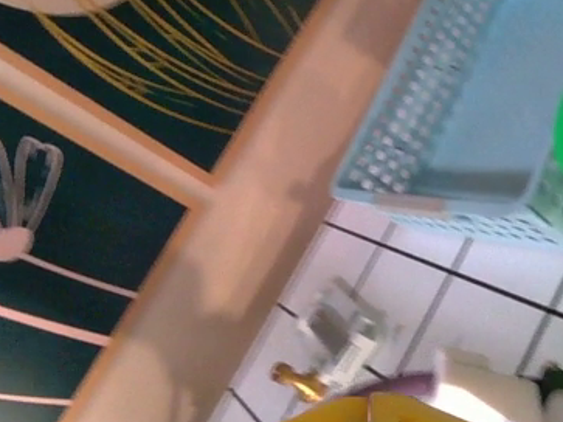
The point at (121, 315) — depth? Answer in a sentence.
Seen from the camera, the point at (121, 315) lies at a depth of 668 mm.
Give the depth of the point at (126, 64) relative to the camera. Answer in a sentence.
The distance between the camera and the point at (126, 64) comes out to 626 mm.
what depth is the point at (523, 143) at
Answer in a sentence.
The picture puts the point at (523, 143) at a depth of 479 mm.
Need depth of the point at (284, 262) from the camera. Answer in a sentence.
The distance between the camera and the point at (284, 262) comes out to 735 mm.
